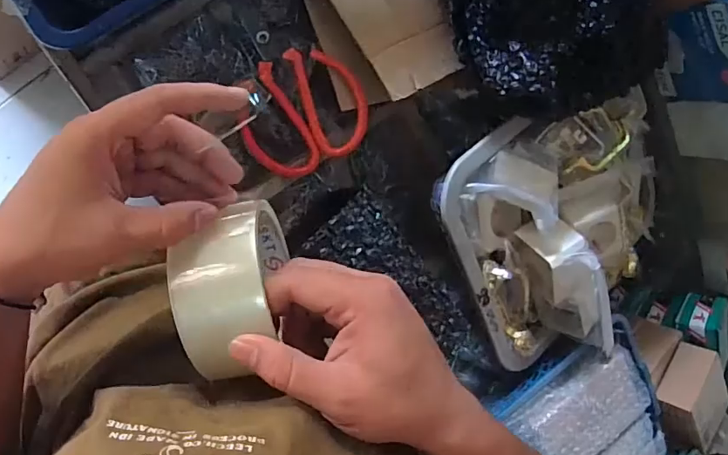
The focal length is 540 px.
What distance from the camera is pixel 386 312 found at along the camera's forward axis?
0.783 ft

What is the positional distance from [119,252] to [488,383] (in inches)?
18.88

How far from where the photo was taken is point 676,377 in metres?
0.55

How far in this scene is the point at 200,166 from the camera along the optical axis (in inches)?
10.57

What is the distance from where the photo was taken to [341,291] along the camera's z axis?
0.24m

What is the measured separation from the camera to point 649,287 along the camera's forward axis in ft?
2.23

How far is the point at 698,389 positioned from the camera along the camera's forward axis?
1.726 ft

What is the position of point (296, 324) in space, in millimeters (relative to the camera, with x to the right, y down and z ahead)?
(-35, 50, 275)

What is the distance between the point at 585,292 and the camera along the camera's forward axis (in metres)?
0.48

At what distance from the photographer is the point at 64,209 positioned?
8.10 inches

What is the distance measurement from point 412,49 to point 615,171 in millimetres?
232

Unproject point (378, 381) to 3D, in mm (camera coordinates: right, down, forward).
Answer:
(7, 68, 232)

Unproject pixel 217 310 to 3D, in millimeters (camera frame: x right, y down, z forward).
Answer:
(-69, 39, 244)

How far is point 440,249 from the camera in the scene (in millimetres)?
536
